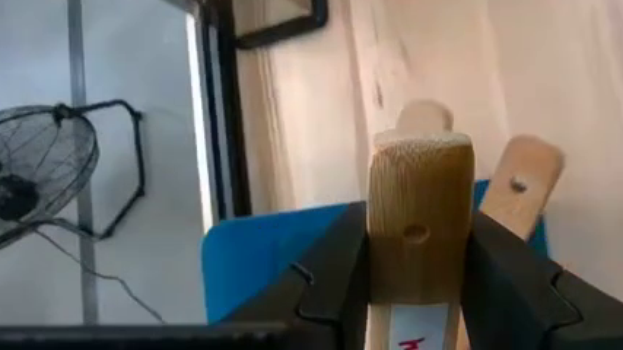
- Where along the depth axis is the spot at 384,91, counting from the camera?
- Roughly 30.0 centimeters.
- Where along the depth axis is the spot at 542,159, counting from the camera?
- Roughly 17.9 centimeters.
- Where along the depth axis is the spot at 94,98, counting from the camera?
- Roughly 179.7 centimeters.
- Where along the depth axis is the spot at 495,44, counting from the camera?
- Roughly 26.5 centimeters.
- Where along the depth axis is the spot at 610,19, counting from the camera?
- Roughly 23.3 centimeters.
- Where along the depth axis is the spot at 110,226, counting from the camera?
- Roughly 171.2 centimeters.
